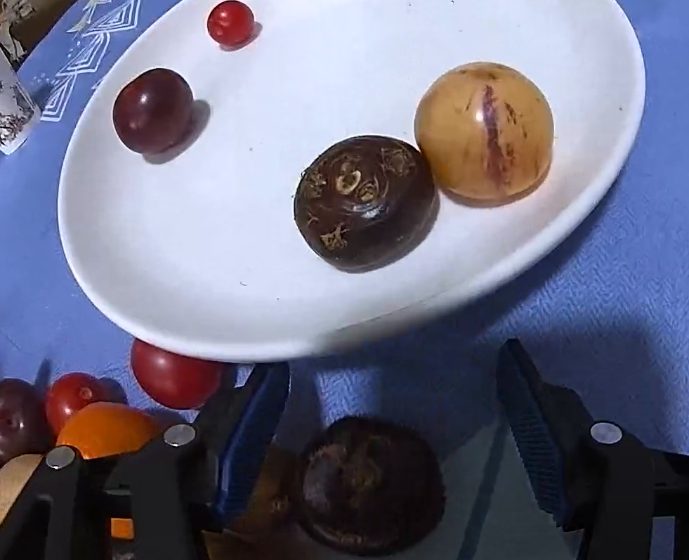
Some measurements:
The depth of the dark plum seen at 152,110 is 17.4 centimetres.
Relative to the camera, the cherry tomato seen at 230,23 sits at a depth of 20.5 centimetres.
Subtracting the depth of the yellow streaked fruit seen at 483,132 from that of the white plate seen at 392,41 gives 7.3 centimetres.
The scene depth at the dark brown fruit seen at 365,202 is 12.0 centimetres.
From where the picture was taken, the surface at 583,410 is about 8.0 centimetres away.
The distance separating the surface at 124,249 and the dark brown fruit seen at 365,202 is roughly 10.2 centimetres.
Measured from the camera, the surface at 124,249 is 15.7 centimetres away.
The Euclidean distance from the cherry tomato seen at 230,23 to the yellow streaked fruit seen at 483,132 measures 17.3 centimetres.
